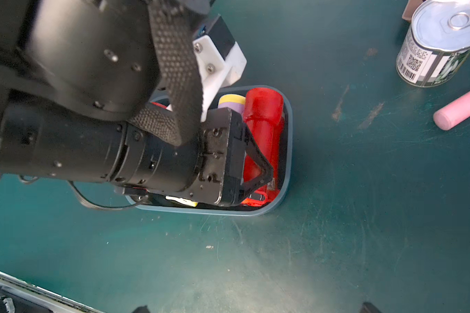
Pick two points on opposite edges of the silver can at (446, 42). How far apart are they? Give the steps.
True size ≈ 7.6 cm
Opposite edges: (412, 16), (466, 57)
Apparent size = sqrt((466 - 412)^2 + (57 - 16)^2) = 68 px
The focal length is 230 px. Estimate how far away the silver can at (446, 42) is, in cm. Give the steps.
Distance = focal length * true size / apparent size = 230 * 7.6 / 68 = 25.7 cm
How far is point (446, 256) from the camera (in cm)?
26.7
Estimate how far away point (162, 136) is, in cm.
14.5
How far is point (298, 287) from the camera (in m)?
0.301
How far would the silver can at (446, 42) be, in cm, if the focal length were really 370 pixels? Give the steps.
Distance = focal length * true size / apparent size = 370 * 7.6 / 68 = 41.4 cm
